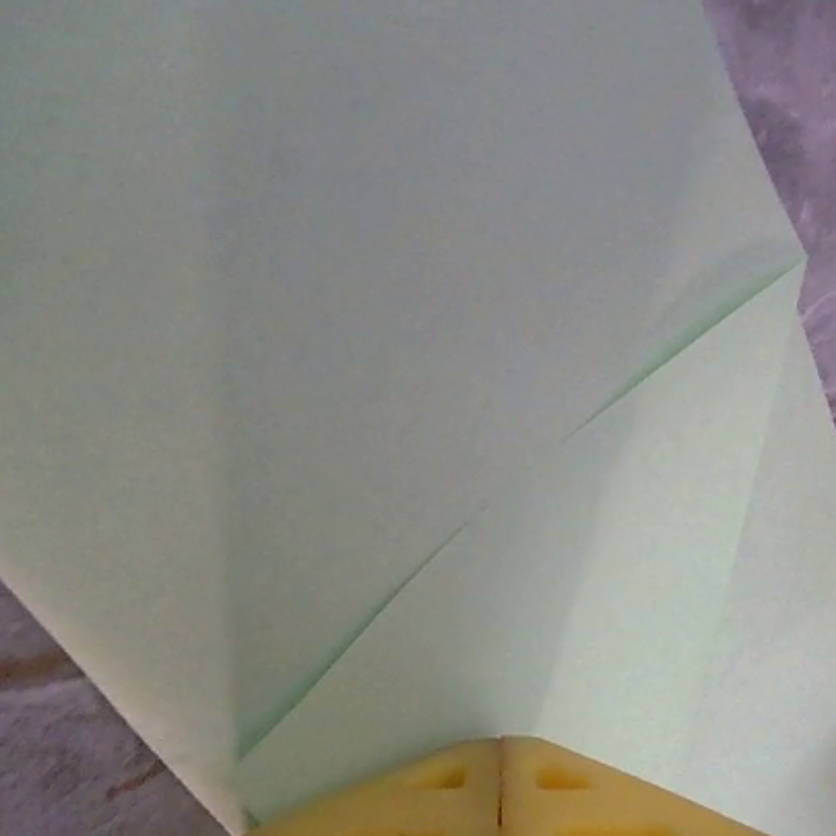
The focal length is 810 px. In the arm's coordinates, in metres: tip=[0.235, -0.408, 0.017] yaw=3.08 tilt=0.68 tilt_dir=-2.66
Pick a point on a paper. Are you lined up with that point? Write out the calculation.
Paper: pixel (217, 287)
Going straight down, the gripper lands at: (485, 779)
Error right in the picture: about -0.029 m
Error up in the picture: about 0.054 m
Picture right, in the arm's axes = (cos(yaw), sin(yaw)) = (cos(3.08), sin(3.08)) = (-0.998, 0.062)
Picture up, in the arm's axes = (-sin(yaw), cos(yaw)) = (-0.062, -0.998)
Move = error right * picture right + error up * picture up = -0.029 * (-0.998, 0.062) + 0.054 * (-0.062, -0.998) = (0.026, -0.056) m
New position = tip + move = (0.235, -0.408) + (0.026, -0.056) = (0.261, -0.464) m
Distance to move = sqrt(0.026^2 + (-0.056)^2) = 0.062 m
Lined up (within 0.02 m)? 0.062 >= 0.02, so no
